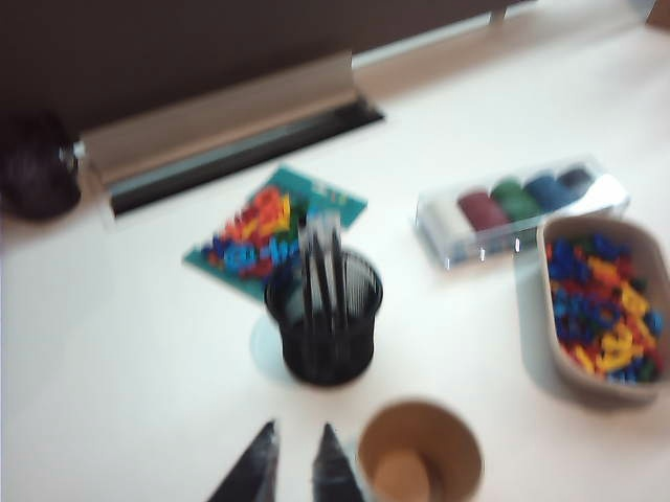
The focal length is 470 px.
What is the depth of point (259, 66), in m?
0.64
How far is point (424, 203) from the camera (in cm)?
50.1
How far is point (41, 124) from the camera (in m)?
0.52
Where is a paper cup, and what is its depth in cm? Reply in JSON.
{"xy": [419, 455], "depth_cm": 36.6}
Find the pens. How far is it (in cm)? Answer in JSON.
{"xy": [319, 274], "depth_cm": 37.4}
